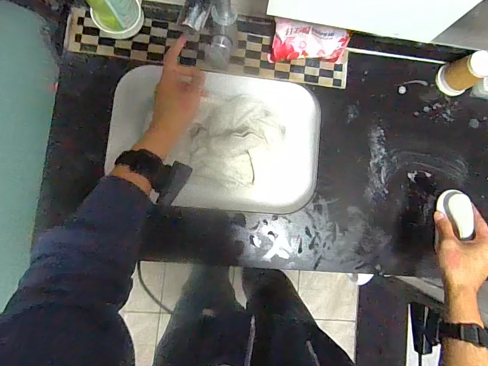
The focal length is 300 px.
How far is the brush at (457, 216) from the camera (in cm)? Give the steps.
Opposite edges: (439, 195), (473, 238)
Physical size parallel to the image plane: about 9.9 cm
Apparent size = sqrt((473 - 439)^2 + (238 - 195)^2) = 55 px
Distance from the camera = focal length * physical size / apparent size = 300 * 9.9 / 55 = 54.0 cm
